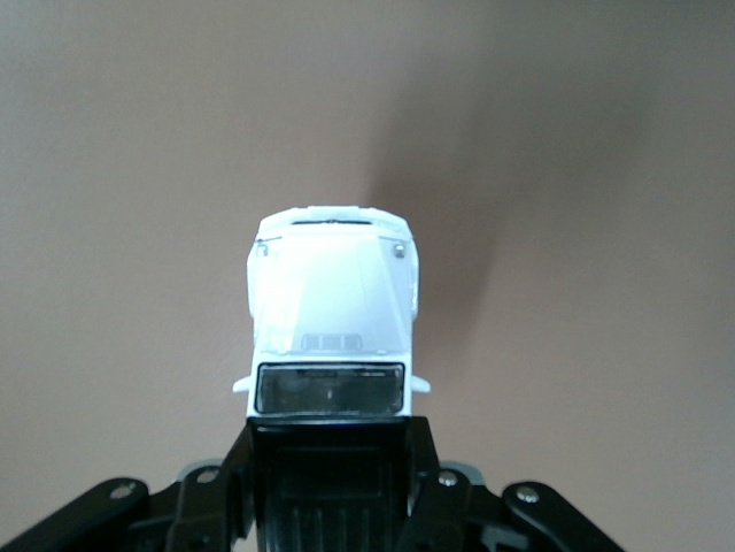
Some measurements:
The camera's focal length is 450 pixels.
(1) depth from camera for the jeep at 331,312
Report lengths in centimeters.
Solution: Around 12.9 centimeters.
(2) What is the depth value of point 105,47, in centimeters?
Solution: Around 25.7 centimeters.
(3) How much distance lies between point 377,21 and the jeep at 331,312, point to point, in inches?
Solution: Around 7.6 inches.
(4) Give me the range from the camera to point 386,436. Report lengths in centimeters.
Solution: Around 12.6 centimeters.
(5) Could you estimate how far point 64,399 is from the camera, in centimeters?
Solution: Around 29.5 centimeters.
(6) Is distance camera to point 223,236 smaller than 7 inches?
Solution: No.
